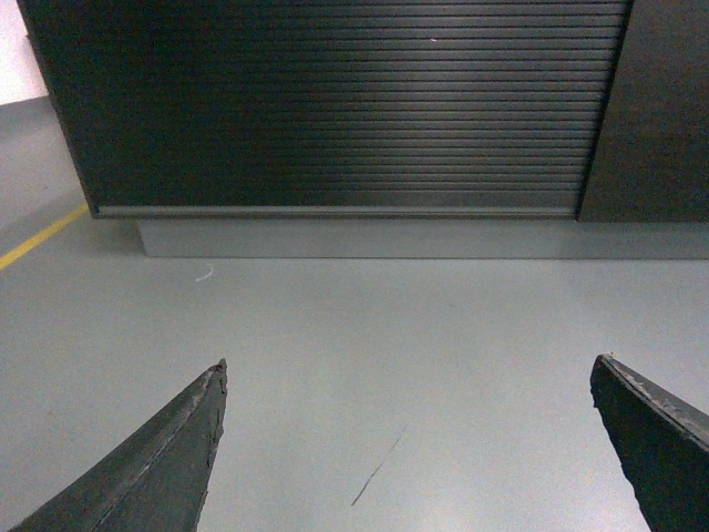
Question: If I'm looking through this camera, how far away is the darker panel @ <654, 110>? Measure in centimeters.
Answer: Roughly 104.6 cm.

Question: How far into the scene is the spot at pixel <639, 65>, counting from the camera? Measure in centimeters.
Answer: Roughly 100.4 cm.

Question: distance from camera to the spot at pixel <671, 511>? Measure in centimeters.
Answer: Roughly 7.8 cm.

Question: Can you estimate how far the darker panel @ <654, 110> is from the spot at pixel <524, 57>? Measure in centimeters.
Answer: Roughly 33.7 cm.

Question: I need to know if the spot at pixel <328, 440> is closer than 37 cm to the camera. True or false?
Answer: False.

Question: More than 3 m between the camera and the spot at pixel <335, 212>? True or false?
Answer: False.

